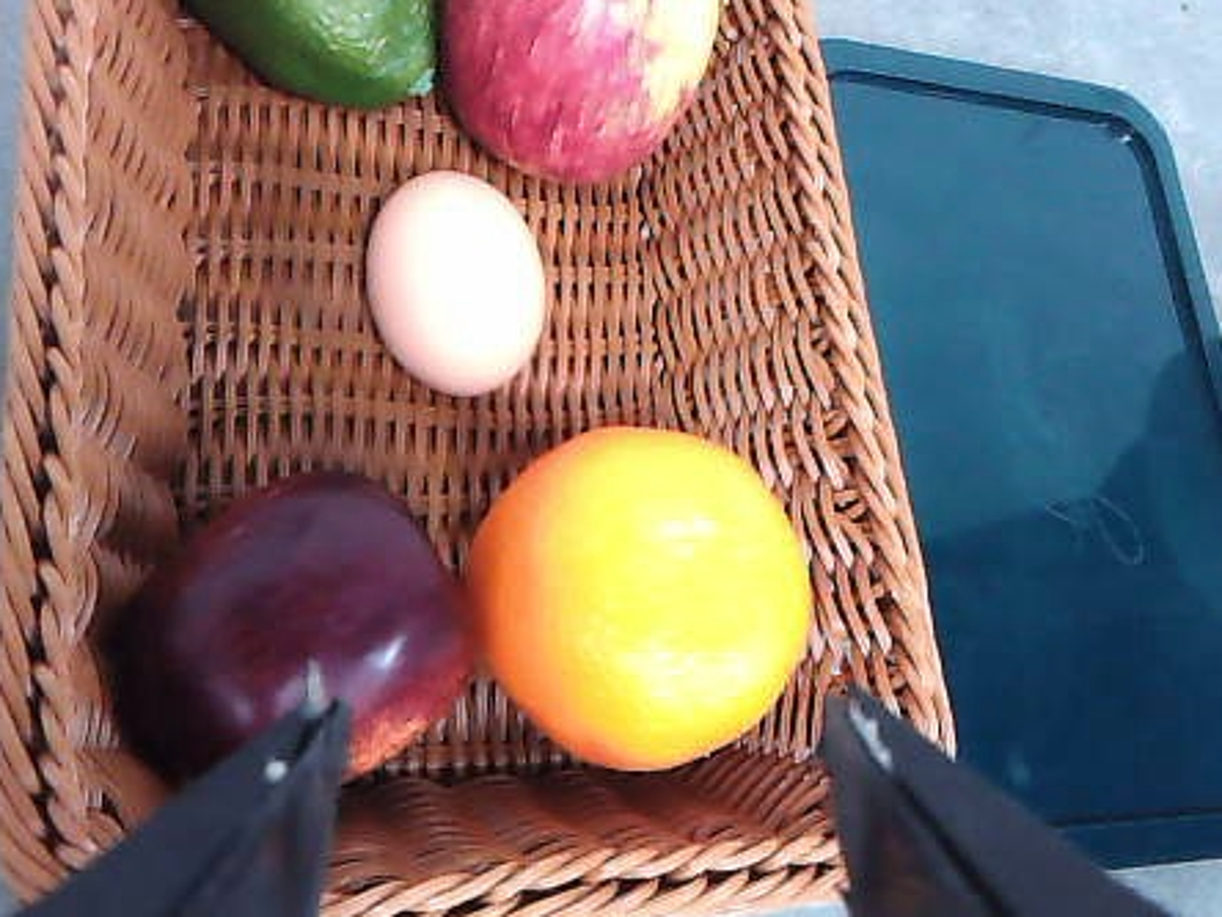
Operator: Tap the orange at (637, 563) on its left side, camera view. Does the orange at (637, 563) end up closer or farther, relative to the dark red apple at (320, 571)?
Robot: farther
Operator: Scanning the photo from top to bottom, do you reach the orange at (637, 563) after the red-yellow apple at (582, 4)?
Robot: yes
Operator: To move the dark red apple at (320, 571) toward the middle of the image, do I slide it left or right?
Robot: right
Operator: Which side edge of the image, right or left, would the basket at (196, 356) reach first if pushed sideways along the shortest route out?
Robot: left
